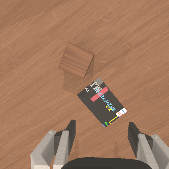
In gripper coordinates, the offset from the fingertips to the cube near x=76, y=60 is 4 cm left, 9 cm up and 3 cm forward.
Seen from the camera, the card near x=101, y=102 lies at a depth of 24 cm.
